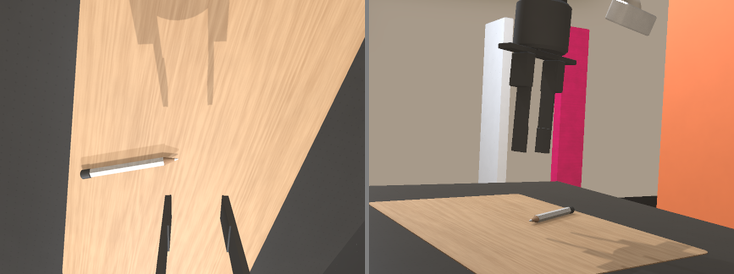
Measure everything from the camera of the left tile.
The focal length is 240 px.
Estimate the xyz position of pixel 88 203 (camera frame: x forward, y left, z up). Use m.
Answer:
(0.283, 0.112, -0.079)

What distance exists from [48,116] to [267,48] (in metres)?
0.224

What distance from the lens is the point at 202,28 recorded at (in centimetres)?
21.4

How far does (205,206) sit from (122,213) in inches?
3.98

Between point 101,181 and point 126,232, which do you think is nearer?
point 101,181

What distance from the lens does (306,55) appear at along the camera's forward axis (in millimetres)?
228

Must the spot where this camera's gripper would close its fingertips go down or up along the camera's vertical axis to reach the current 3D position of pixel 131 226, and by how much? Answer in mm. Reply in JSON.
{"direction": "down", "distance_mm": 61}

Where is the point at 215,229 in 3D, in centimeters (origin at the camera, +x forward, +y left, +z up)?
(30.8, -4.2, -11.9)

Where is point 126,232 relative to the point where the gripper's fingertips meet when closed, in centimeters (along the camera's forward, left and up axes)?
(12.6, 8.1, -7.0)

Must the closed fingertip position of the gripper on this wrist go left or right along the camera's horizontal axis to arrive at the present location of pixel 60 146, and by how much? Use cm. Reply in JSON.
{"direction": "left", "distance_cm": 14.0}

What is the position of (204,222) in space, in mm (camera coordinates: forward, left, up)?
(303, -27, -108)

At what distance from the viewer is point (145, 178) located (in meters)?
0.273

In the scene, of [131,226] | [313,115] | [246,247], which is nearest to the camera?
[313,115]

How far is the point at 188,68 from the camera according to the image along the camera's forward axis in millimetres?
227

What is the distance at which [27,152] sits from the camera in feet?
0.835

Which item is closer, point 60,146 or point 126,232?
point 60,146

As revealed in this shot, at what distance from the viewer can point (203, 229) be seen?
1.008 ft

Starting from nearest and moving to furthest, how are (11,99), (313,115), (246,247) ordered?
(11,99)
(313,115)
(246,247)

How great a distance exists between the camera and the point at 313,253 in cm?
33.5

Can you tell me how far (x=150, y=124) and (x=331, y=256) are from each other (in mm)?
319

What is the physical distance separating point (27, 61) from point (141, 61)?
104 millimetres

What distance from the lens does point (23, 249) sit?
0.308 meters

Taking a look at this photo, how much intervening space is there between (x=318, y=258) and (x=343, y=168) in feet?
0.480

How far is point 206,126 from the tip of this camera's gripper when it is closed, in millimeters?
98

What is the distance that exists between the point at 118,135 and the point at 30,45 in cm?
11.3

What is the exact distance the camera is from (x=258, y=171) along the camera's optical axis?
276 mm

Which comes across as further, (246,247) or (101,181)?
(246,247)
